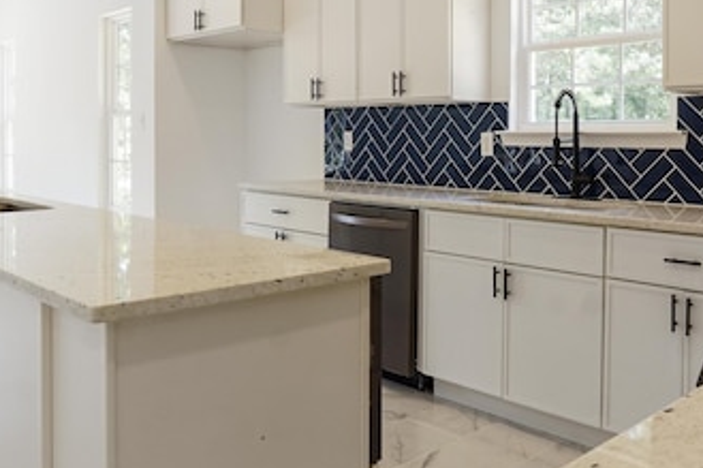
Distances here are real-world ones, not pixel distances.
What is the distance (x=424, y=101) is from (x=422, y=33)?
0.35 m

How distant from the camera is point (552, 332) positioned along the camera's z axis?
2990 mm

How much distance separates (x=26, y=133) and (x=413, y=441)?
5458mm

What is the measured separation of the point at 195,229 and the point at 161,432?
0.92m

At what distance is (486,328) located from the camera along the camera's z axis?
10.7 ft

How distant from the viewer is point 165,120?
5.33m

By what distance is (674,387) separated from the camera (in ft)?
8.60

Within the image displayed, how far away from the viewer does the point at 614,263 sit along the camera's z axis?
2.74m

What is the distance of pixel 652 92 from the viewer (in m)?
3.29

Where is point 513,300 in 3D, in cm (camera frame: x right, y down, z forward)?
(66, 26, 312)

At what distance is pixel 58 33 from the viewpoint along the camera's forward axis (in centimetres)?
655

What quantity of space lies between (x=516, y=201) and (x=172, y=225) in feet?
5.64

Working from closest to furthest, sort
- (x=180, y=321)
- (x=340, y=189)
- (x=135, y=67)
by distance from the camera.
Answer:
(x=180, y=321)
(x=340, y=189)
(x=135, y=67)

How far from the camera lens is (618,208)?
304cm

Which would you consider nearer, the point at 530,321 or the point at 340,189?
the point at 530,321

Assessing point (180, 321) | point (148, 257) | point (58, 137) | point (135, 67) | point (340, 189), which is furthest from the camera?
point (58, 137)

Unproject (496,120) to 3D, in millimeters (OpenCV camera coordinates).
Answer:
(744, -579, 3840)

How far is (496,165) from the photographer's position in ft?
12.6

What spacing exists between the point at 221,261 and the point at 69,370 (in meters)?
0.39

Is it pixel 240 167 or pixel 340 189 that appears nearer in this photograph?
pixel 340 189

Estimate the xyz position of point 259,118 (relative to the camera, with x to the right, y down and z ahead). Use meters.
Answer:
(-0.66, -0.84, 5.58)

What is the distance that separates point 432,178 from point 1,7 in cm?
544

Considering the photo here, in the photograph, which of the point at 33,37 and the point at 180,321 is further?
the point at 33,37
